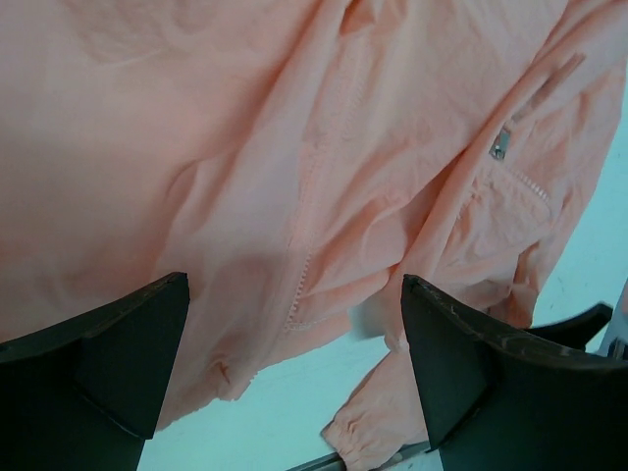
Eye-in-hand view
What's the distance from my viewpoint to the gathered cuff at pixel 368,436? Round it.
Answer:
Close to 0.35m.
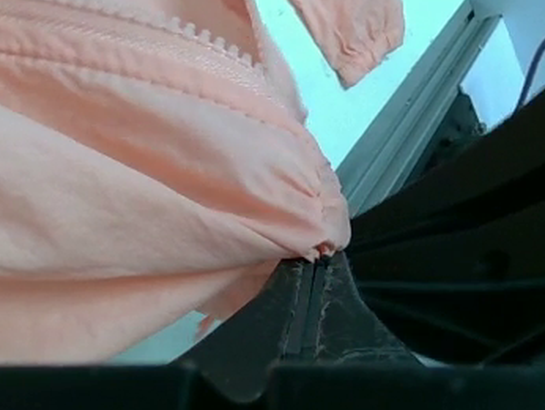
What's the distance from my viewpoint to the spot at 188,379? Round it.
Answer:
Close to 0.04m.
